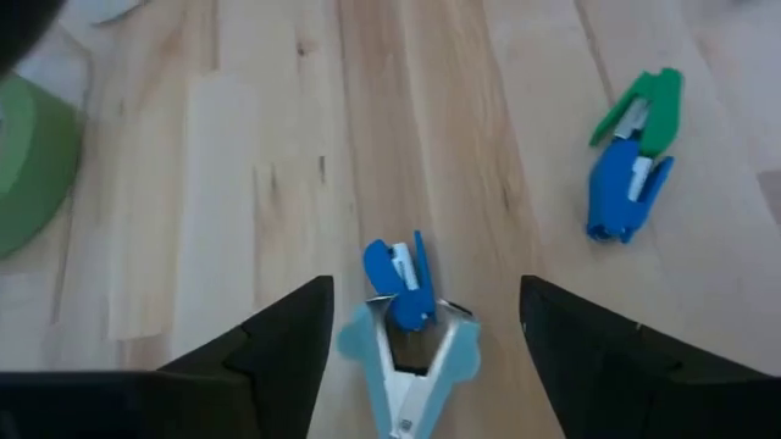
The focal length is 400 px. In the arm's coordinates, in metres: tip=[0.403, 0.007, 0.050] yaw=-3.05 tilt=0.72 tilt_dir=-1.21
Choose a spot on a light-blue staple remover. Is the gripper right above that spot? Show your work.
Light-blue staple remover: at (409, 359)
Spot straight below the gripper: (445, 309)
Gap right in the picture ≈ -0.017 m
Gap up in the picture ≈ -0.017 m
Picture right, in the arm's axes = (cos(yaw), sin(yaw)) = (cos(-3.05), sin(-3.05)) = (-0.996, -0.091)
Picture up, in the arm's axes = (-sin(yaw), cos(yaw)) = (0.091, -0.996)
Move = gap right * picture right + gap up * picture up = -0.017 * (-0.996, -0.091) + (-0.017) * (0.091, -0.996) = (0.015, 0.018) m
Target = tip + move = (0.403, 0.007) + (0.015, 0.018) = (0.418, 0.025) m
Length of the move = sqrt(0.015^2 + 0.018^2) = 0.023 m
Lined up (within 0.02 m)? 0.023 >= 0.02, so no
